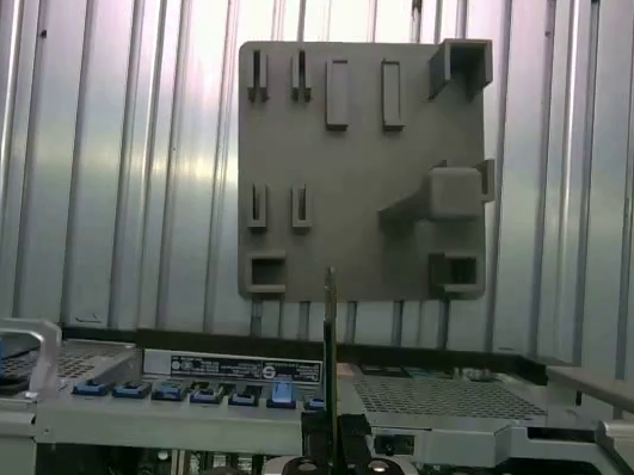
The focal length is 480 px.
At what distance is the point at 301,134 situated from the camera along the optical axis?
396 mm

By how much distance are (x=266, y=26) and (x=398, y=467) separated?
1.256 ft

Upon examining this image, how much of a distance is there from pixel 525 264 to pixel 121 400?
336 mm

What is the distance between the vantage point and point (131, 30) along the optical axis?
0.401 meters

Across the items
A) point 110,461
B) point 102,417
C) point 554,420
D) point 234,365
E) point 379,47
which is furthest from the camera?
point 379,47

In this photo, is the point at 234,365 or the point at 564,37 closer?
the point at 234,365

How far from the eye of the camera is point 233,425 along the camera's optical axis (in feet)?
0.728

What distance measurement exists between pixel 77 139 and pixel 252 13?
0.184 meters

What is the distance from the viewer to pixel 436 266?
0.387 metres

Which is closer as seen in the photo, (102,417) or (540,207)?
(102,417)

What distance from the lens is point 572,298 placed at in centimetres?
41.2

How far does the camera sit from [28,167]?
38.8cm

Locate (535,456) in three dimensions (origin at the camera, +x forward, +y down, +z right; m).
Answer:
(0.247, 0.116, 0.115)

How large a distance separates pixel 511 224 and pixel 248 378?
257 millimetres

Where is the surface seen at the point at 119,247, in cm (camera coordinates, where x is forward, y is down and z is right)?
(39.0, 0.9, -16.5)

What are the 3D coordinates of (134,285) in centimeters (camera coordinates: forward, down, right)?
(38.8, 4.0, -15.2)

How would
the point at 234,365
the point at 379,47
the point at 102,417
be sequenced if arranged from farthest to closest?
the point at 379,47 > the point at 234,365 > the point at 102,417

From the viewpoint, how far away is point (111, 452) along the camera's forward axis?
30.5 cm

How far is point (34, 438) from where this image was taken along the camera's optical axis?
0.710 ft

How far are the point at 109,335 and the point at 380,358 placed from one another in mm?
222

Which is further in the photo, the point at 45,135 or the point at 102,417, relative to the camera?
the point at 45,135

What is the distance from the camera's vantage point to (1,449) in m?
0.218

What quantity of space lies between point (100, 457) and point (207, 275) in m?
0.154
